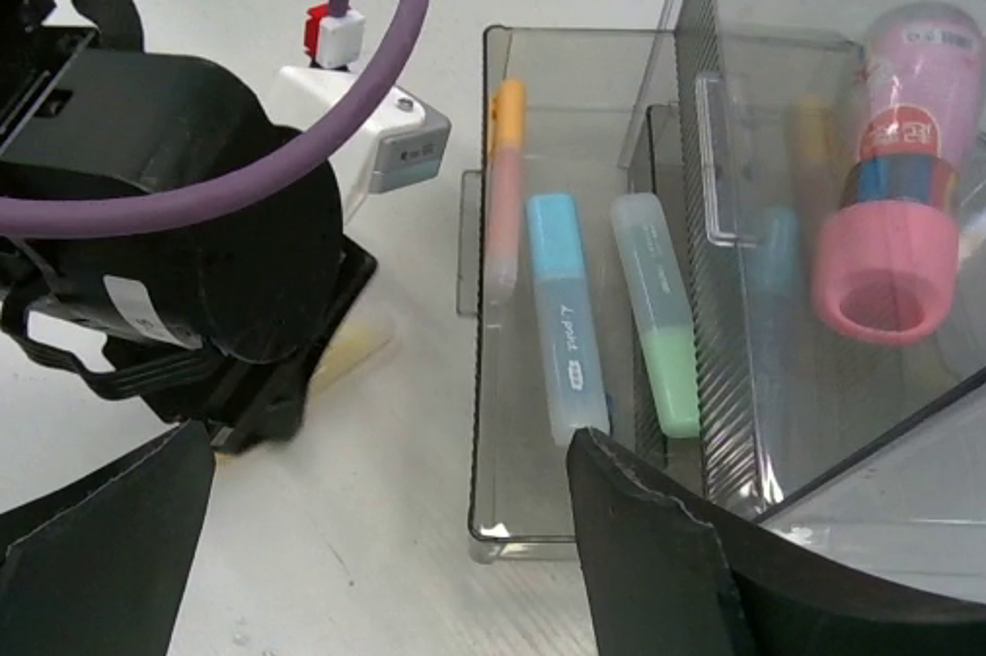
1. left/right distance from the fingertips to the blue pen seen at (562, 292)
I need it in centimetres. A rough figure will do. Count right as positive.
7
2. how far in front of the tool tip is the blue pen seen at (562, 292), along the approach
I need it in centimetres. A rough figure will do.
15
